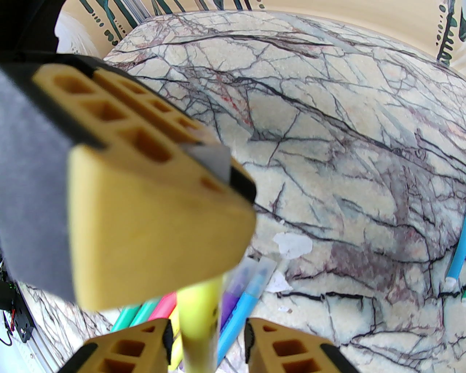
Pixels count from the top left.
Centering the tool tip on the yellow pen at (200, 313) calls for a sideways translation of 0.6cm left.
